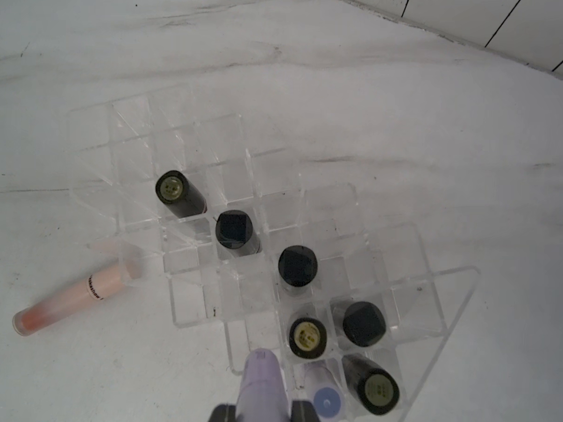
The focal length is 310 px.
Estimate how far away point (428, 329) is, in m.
0.220
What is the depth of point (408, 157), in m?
0.245
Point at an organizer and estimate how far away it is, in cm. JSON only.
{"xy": [217, 150], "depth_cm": 26.1}
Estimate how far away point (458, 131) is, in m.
0.245
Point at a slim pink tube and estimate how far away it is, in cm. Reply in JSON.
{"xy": [102, 284], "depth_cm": 23.3}
